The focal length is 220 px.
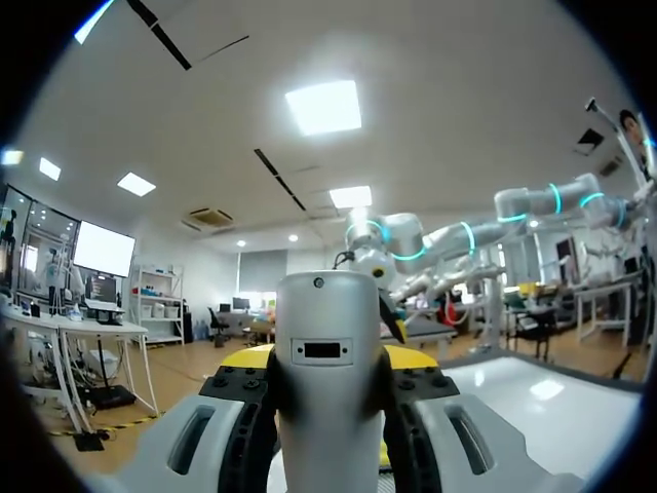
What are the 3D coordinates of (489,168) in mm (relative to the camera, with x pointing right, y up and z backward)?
(2242, 1223, -2372)

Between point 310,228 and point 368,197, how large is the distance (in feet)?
5.077

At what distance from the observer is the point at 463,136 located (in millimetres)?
1892

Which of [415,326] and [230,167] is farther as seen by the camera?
[230,167]

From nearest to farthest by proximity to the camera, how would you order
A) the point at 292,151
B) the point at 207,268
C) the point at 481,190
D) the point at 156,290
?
the point at 292,151 < the point at 481,190 < the point at 156,290 < the point at 207,268

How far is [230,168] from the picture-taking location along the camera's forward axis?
2.414m

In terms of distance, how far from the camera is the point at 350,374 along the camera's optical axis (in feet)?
0.252

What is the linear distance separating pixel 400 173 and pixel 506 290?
360.8 centimetres

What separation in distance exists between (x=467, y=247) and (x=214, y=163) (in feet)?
9.079

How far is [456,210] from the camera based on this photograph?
3.682 m

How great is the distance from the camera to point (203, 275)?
463.5 centimetres

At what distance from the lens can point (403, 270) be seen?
59.9 cm

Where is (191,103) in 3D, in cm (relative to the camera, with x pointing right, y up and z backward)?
(-130.4, 138.3, -131.1)

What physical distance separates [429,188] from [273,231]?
3189 mm

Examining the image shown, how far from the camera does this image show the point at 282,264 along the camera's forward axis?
17.661 ft

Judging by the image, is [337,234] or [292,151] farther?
[337,234]

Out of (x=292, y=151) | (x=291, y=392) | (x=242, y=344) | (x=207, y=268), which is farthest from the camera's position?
(x=207, y=268)

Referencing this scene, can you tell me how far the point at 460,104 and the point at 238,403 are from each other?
240.7 cm

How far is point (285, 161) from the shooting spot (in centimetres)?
243.6

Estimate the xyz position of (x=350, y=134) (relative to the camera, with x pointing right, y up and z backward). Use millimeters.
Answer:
(179, 1259, -2041)

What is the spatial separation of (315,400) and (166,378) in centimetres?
287.5

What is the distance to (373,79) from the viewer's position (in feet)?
4.445

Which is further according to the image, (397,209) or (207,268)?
(207,268)
